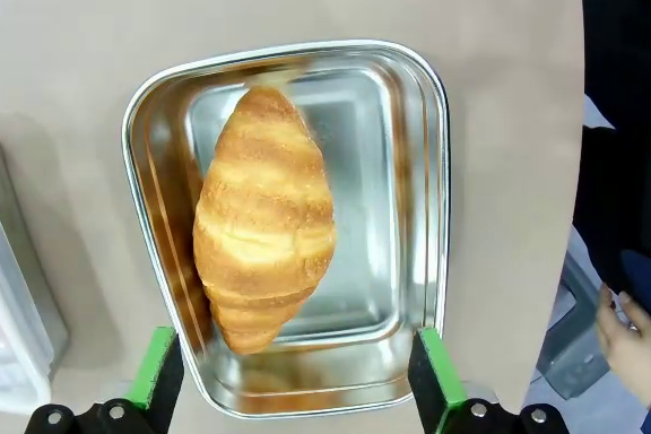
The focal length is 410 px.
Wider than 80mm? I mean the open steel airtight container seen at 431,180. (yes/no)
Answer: yes
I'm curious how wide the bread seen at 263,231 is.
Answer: 6.3cm
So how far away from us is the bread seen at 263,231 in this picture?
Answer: 17.2cm
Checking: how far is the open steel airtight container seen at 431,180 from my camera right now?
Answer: 16.6cm
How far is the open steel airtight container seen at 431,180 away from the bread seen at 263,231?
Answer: 7.4cm
